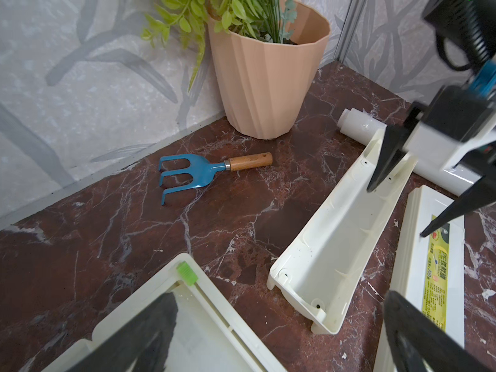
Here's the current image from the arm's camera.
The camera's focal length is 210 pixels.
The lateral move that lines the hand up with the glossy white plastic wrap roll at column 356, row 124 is 16.6 centimeters right.
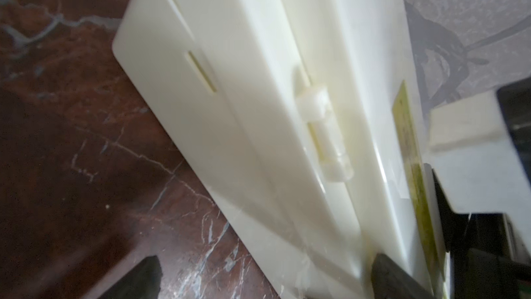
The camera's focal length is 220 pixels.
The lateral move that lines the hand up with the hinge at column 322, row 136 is 1.8 centimeters right.
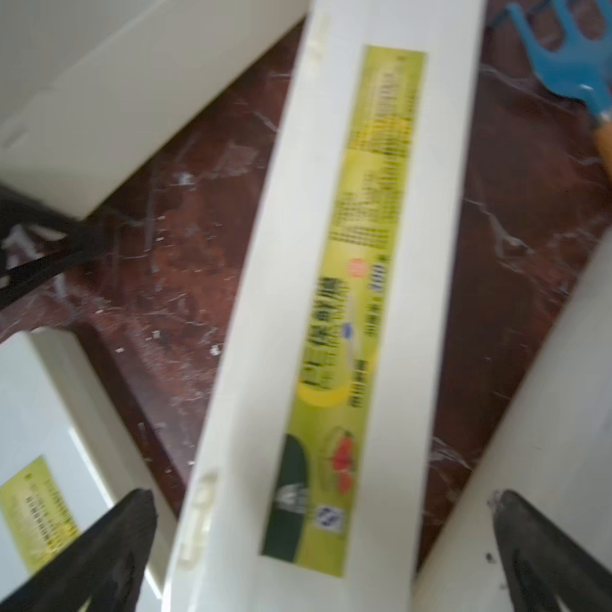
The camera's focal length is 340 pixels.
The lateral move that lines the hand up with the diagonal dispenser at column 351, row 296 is 1.2 centimeters right.
